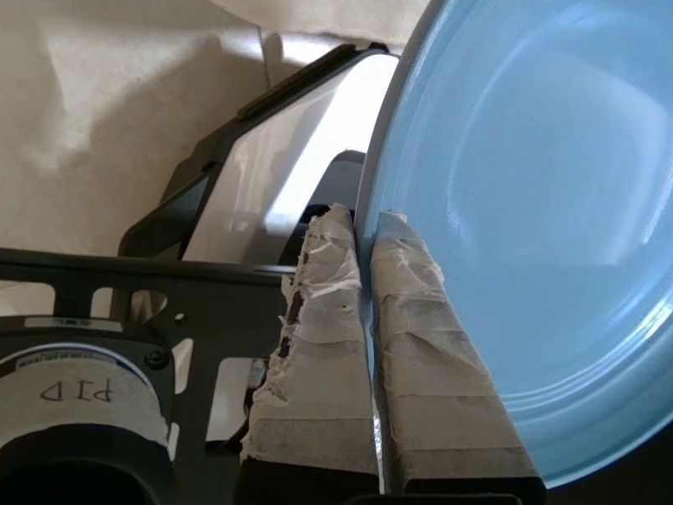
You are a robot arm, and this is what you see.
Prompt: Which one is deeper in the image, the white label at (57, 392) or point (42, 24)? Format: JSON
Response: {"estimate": "point (42, 24)"}

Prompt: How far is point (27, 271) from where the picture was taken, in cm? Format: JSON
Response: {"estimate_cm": 24.7}

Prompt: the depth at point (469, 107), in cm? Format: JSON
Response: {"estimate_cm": 15.8}

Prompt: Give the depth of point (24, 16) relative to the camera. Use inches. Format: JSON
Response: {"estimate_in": 22.6}

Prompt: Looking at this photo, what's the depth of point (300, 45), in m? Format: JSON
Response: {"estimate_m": 0.706}

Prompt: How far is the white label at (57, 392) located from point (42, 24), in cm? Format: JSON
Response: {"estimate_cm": 52.8}

